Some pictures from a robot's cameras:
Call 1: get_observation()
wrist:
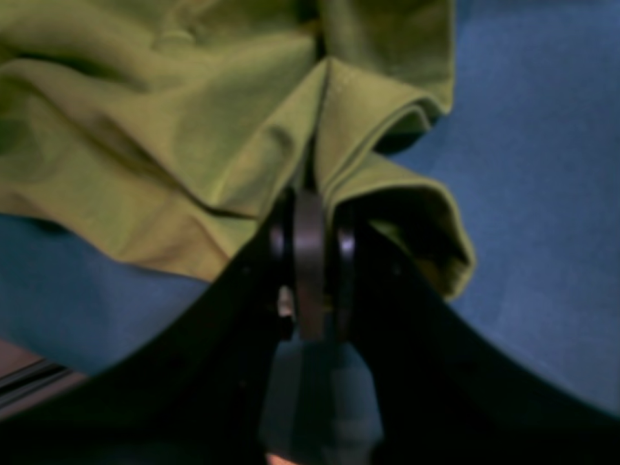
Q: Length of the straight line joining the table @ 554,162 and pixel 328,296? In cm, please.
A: Just about 7.2 cm.
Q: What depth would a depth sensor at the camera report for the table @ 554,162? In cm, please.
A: It's 9.4 cm away.
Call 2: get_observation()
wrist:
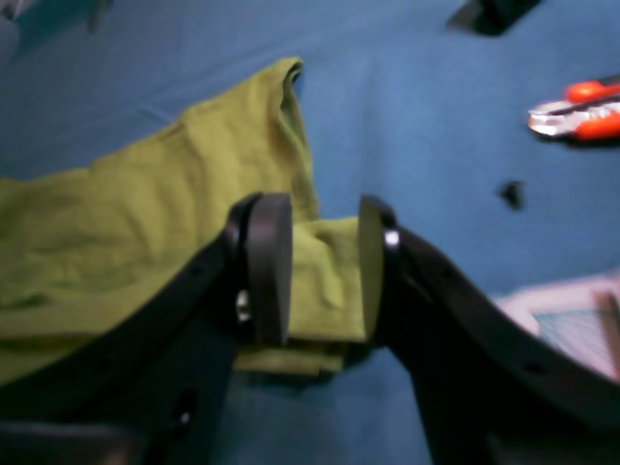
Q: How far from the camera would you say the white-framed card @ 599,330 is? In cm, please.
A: I'd say 16.4 cm.
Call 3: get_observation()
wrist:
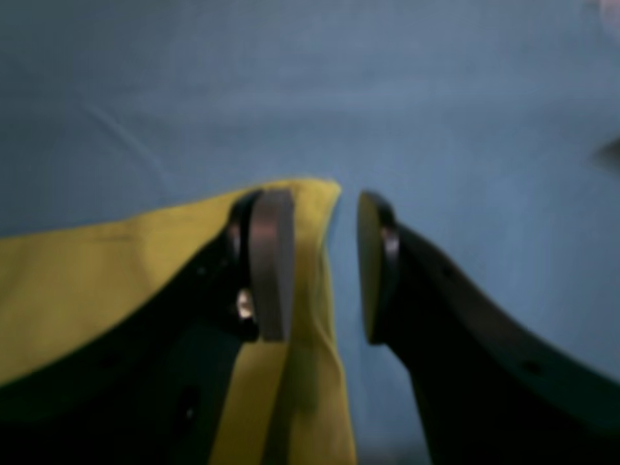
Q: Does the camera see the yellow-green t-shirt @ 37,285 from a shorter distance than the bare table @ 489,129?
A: Nope
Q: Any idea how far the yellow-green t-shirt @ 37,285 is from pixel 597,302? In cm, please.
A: Roughly 29.9 cm in a straight line.
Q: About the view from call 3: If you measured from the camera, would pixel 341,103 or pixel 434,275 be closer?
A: The closer one is pixel 434,275.
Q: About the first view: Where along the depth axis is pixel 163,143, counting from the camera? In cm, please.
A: Its depth is about 11.3 cm.
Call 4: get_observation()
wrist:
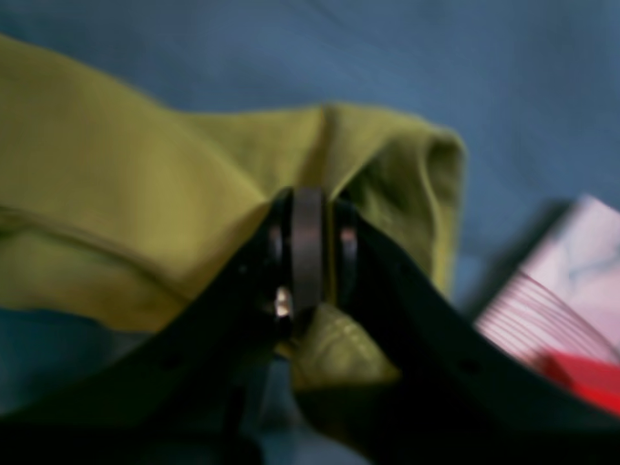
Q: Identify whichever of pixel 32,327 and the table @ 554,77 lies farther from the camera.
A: Pixel 32,327 is farther.
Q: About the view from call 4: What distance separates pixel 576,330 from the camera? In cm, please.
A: Maybe 13.3 cm.
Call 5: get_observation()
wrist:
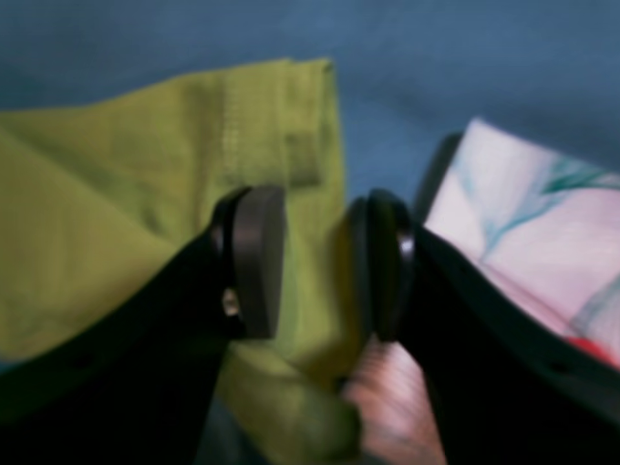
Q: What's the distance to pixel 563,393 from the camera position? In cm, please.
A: It's 4.7 cm away.
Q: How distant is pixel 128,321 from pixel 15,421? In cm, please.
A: Around 2.5 cm.
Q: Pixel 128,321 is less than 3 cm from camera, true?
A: Nope
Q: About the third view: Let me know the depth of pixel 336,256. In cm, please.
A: That's 18.1 cm.
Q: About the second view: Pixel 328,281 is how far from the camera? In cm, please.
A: It's 19.3 cm away.
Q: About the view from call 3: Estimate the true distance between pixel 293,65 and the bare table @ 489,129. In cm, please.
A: The distance is about 11.7 cm.
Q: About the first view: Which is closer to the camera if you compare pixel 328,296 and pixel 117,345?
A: The nearer one is pixel 328,296.
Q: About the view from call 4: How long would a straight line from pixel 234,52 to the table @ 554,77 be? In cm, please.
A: Somewhere around 13.8 cm.
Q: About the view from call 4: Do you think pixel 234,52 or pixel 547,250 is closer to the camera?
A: Pixel 547,250 is closest.
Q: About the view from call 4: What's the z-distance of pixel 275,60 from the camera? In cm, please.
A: About 16.6 cm.
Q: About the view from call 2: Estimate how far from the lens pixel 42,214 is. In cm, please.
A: That's 35.3 cm.
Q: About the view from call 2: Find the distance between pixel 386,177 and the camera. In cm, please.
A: Pixel 386,177 sits about 22.9 cm away.
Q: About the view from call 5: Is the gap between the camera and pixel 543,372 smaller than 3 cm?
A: Nope
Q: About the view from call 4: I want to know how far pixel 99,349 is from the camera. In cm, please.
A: Depth: 17.9 cm.
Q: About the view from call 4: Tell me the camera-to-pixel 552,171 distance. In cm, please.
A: Close to 13.3 cm.
